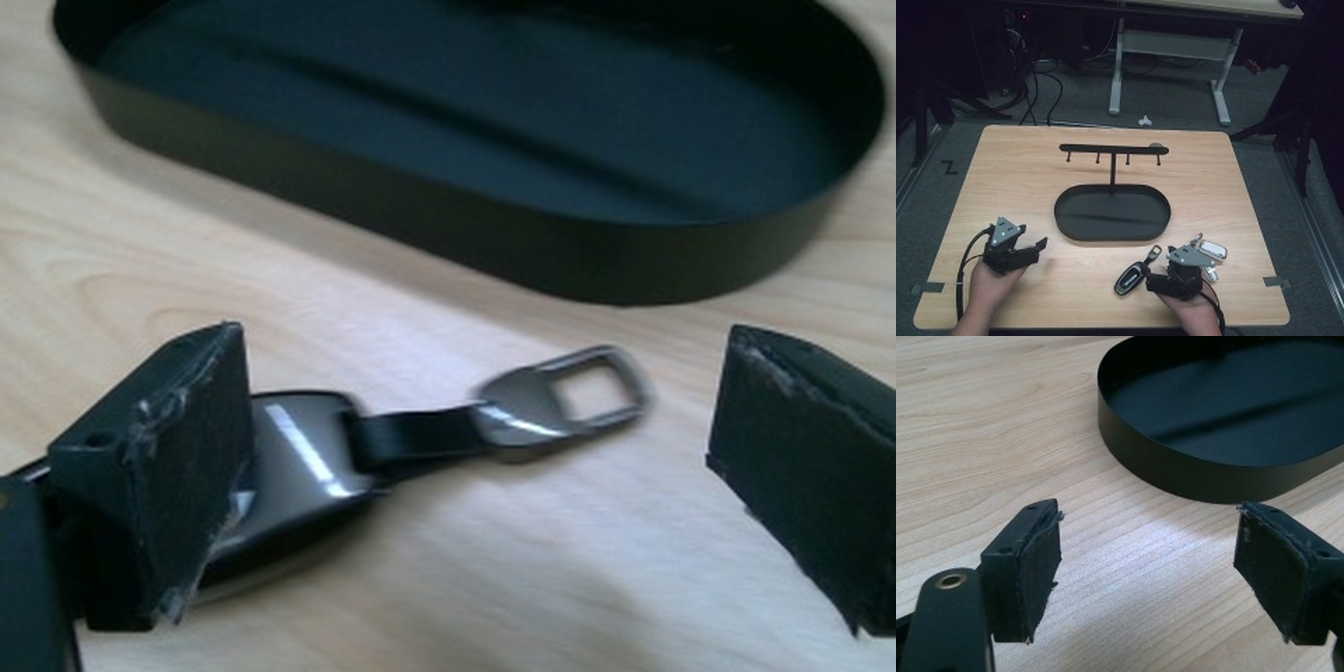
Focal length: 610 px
For the spot at (581, 177) versus the tray near (704, 264), the deeper object is the spot at (581, 177).
For the spot at (841, 393) versus the key fob near (305, 469), the deeper object is the key fob near (305, 469).
For the spot at (661, 642) versus the spot at (107, 466), the deeper object is the spot at (661, 642).
For the spot at (656, 519) versus the spot at (182, 132), the deeper object is the spot at (182, 132).
The spot at (861, 202) is at a depth of 7.5 inches.
The tray near (704, 264) and the key fob near (305, 469) sit about 4.3 inches from each other.
The actual distance between the spot at (182, 132) and the spot at (861, 202) is close to 8.4 inches.
